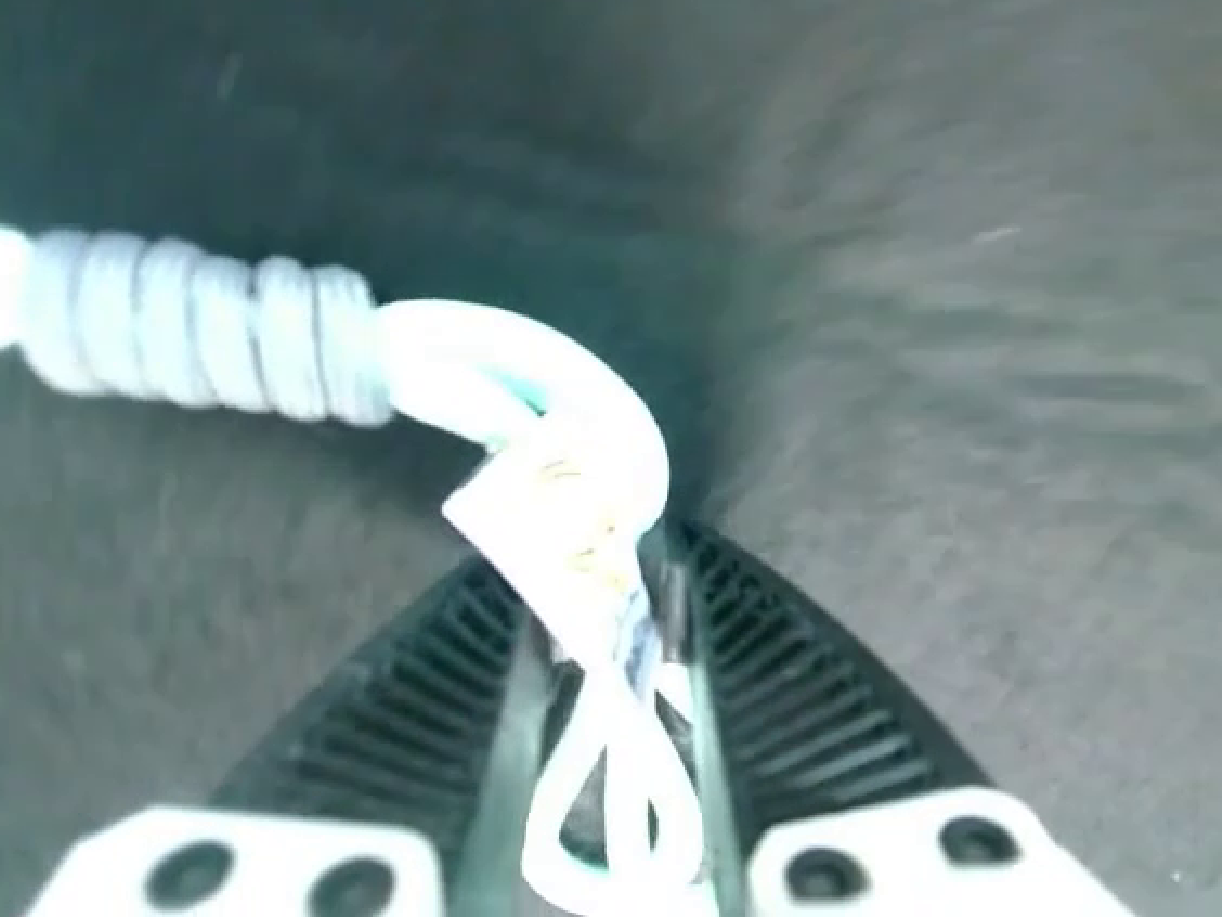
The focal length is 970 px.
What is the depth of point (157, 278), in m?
0.11
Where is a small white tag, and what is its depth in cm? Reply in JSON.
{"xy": [544, 510], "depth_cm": 11.4}
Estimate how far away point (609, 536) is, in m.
0.12
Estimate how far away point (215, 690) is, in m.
0.14
